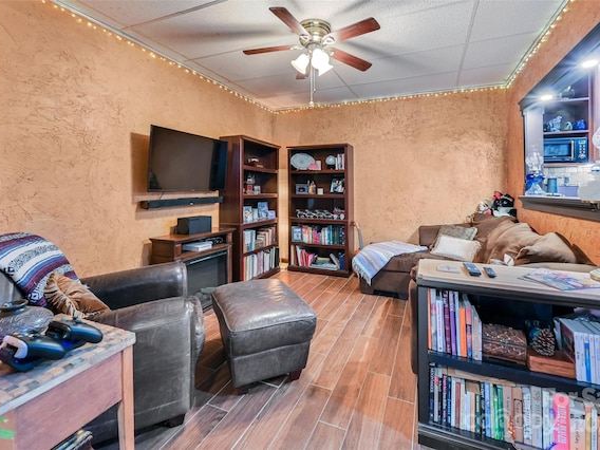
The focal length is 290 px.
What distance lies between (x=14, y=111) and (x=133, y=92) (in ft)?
3.05

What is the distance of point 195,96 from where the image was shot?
333cm

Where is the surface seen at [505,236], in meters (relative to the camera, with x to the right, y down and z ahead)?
(1.79, 0.10, 2.43)

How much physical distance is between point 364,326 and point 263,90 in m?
3.24

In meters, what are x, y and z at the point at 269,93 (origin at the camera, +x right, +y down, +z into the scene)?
(-0.41, -1.83, 4.05)

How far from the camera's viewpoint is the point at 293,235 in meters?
4.45

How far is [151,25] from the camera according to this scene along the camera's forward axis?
7.95 ft

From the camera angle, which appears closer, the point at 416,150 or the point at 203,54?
the point at 203,54

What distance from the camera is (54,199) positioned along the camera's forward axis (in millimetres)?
2148

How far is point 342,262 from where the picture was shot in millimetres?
4159

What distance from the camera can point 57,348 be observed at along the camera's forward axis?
79 cm

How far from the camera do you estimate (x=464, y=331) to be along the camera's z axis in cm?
134

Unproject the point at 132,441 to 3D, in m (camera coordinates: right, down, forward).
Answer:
(-0.58, 0.75, 1.03)

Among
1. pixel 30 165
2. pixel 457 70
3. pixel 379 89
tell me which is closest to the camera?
pixel 30 165

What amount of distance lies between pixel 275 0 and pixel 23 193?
7.06ft

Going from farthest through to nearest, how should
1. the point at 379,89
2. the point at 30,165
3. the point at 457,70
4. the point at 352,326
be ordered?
the point at 379,89 > the point at 457,70 > the point at 352,326 > the point at 30,165

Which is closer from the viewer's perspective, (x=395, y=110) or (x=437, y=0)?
(x=437, y=0)

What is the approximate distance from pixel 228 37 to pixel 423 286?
261 cm

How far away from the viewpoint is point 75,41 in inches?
87.8

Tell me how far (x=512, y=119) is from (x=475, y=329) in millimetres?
3143

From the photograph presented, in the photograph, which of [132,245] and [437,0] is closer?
[437,0]

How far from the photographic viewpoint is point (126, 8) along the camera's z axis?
7.22ft

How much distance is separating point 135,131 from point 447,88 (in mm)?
3716
